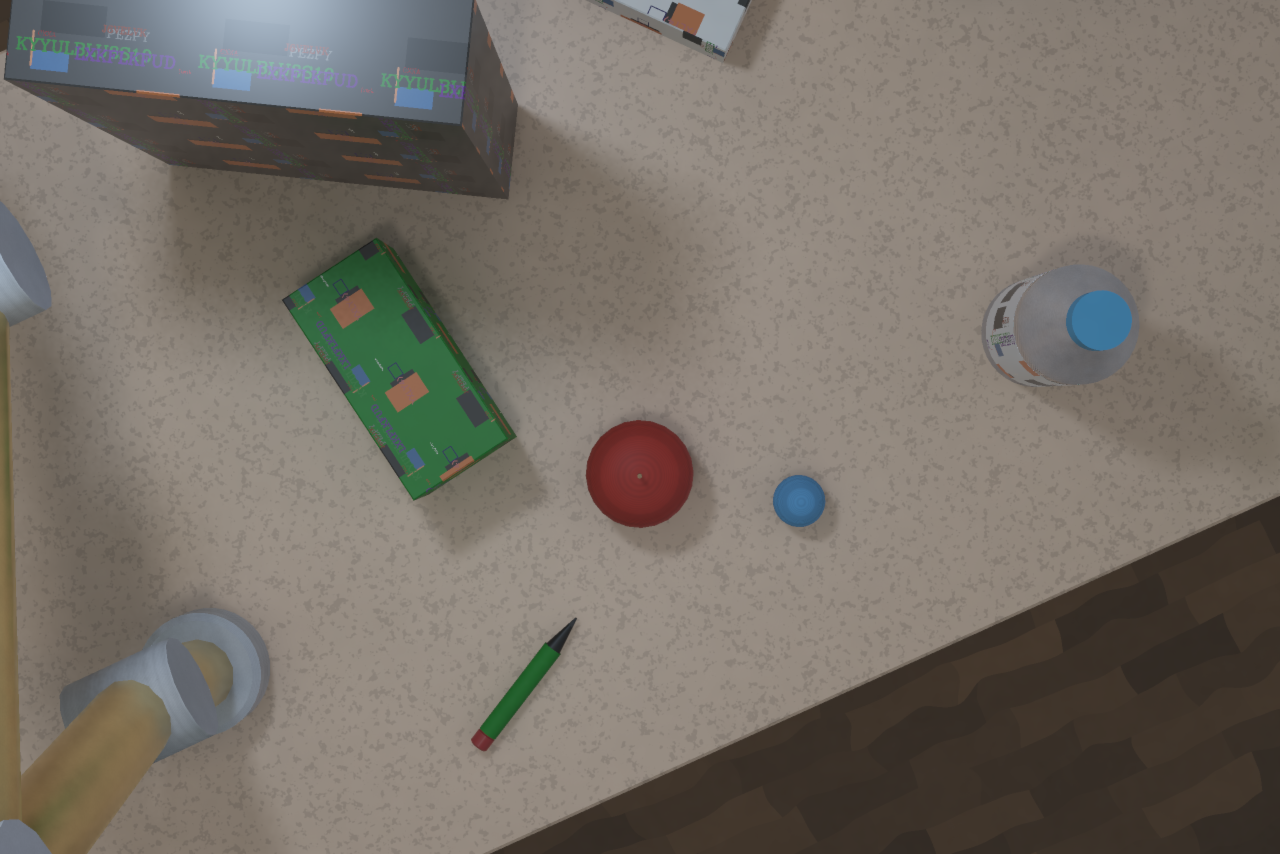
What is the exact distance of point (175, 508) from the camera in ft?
3.59

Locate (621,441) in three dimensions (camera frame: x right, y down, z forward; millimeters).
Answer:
(-10, 8, 1044)

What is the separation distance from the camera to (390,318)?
1.02 meters

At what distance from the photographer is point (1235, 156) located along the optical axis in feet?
3.58

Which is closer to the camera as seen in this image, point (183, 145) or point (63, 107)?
point (63, 107)

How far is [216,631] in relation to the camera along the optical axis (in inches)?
41.73

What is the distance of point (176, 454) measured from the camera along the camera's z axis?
3.589 feet

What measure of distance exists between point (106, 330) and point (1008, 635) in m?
1.01

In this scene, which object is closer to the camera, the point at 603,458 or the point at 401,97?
the point at 401,97

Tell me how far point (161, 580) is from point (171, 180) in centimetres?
23.3

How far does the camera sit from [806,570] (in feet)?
3.59

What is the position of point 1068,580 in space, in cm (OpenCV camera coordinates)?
(25.0, 9.0, 109.4)

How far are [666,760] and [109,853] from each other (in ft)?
1.08

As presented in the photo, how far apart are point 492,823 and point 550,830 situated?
0.74 metres

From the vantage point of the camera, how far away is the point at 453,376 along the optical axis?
1.02 m

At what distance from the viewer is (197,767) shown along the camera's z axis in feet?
3.60

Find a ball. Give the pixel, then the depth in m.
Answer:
(799, 501), 1.064 m

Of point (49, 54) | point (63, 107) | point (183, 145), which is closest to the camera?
point (49, 54)
